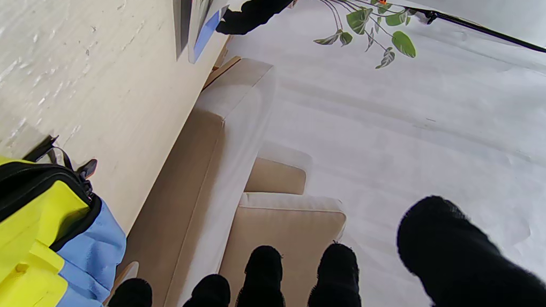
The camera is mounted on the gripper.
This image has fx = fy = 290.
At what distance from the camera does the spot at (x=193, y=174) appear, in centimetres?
61.1 centimetres
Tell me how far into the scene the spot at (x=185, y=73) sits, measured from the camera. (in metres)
0.479 metres
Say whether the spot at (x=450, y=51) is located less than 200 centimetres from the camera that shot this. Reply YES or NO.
YES
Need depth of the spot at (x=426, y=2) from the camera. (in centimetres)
103.2 centimetres
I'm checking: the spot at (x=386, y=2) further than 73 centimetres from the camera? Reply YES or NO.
YES
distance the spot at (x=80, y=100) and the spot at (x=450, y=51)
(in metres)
1.070 metres
